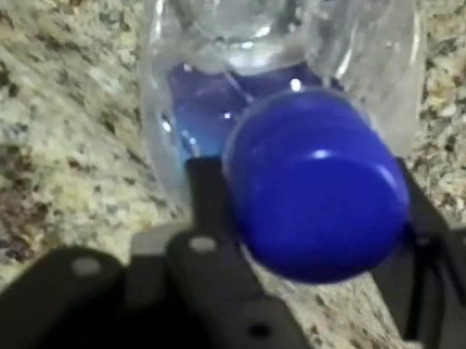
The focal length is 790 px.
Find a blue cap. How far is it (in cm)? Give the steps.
Pixel: (312, 171)
Edge pixels: (294, 93), (339, 279)
Apparent size = sqrt((339 - 294)^2 + (279 - 93)^2) = 191 px
True size: about 3.5 cm
Depth = focal length * true size / apparent size = 790 * 3.5 / 191 = 14.5 cm
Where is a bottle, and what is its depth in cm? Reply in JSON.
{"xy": [279, 72], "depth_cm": 17.9}
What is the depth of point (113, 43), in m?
0.318
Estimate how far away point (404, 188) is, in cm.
14.0
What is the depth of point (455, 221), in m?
0.333
